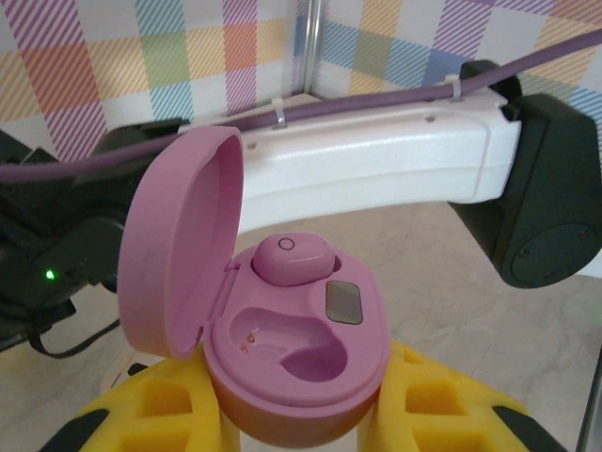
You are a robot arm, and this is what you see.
How long is the small purple earbud at its longest point in cm? Format: JSON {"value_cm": 2.1}
Tell which is farther away: the lid or the small purple earbud. Format: JSON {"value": "small purple earbud"}
Tell me how far into the scene the pink charging case sits, measured from the camera. Give it in cm. Format: JSON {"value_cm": 8.3}
